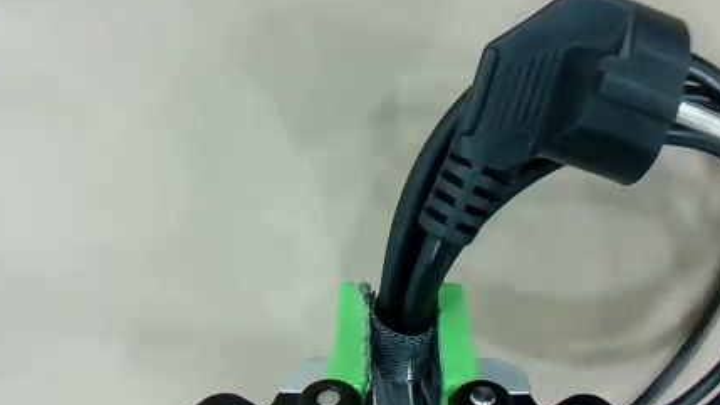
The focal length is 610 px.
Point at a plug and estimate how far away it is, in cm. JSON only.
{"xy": [583, 89], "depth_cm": 10.7}
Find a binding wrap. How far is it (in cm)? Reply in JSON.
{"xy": [406, 360], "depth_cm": 13.8}
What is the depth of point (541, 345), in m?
0.211
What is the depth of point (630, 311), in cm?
20.5
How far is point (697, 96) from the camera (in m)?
0.126
